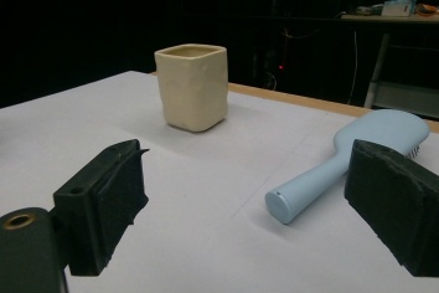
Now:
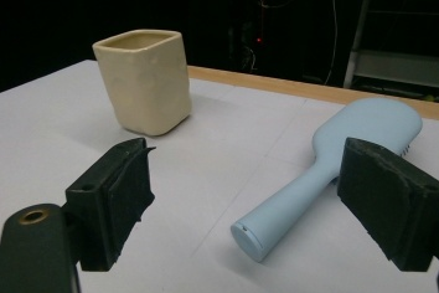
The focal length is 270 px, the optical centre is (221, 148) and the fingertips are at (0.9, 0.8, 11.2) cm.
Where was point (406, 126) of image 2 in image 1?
[413, 131]
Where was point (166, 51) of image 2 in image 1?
[214, 61]
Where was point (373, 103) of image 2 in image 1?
[386, 113]
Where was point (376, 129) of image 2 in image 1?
[386, 133]
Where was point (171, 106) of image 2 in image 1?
[213, 107]
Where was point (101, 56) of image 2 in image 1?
[160, 62]
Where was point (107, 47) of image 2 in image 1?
[166, 55]
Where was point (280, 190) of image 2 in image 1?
[306, 172]
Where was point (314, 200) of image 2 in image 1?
[331, 186]
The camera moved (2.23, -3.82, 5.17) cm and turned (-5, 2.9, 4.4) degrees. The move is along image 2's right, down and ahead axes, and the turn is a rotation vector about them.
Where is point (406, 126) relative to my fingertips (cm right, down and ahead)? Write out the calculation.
Same point in image 1: (413, 131)
Lens distortion: small
With the camera's turn undone = (413, 131) rotated by (5, -2.9, -4.4) degrees = (392, 94)
Disparity in y = 94 - 126 = -32 px
Pixels from centre = 94 - 148 = -54 px
Depth = (focal length * move down - pixels from centre * move ahead) / disparity = (270 * (-3.82) - (-54) * 5.17) / (-32) = (-1031.4 - (-279.18)) / (-32) = -752.22 / (-32) = 23.5 cm
Right of the camera = (x - centre x) * depth / focal length = (406 - 221) * 23.5 / 270 = 16.1 cm
Down from the camera = (y - centre y) * depth / focal length = (126 - 148) * 23.5 / 270 = -1.9 cm
Offset = (right, down, depth) - fingertips = (16.1, -1.9, 23.5) - (0.9, 0.8, 11.2) = (15.2, -2.7, 12.3) cm
Between the fingers? no
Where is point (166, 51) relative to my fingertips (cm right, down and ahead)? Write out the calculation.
Same point in image 1: (214, 61)
Lens distortion: small
With the camera's turn undone = (214, 61) rotated by (5, -2.9, -4.4) degrees = (192, 35)
Disparity in x = 192 - 166 = 26 px
Pixels from centre = 192 - 221 = -29 px
Depth = (focal length * move right - pixels from centre * move ahead) / disparity = (270 * 2.23 - (-29) * 5.17) / 26 = (602.1 - (-149.93)) / 26 = 752.03 / 26 = 28.9 cm
Right of the camera = (x - centre x) * depth / focal length = (166 - 221) * 28.9 / 270 = -5.9 cm
Down from the camera = (y - centre y) * depth / focal length = (51 - 148) * 28.9 / 270 = -10.4 cm
Offset = (right, down, depth) - fingertips = (-5.9, -10.4, 28.9) - (0.9, 0.8, 11.2) = (-6.8, -11.2, 17.7) cm
Between the fingers? no
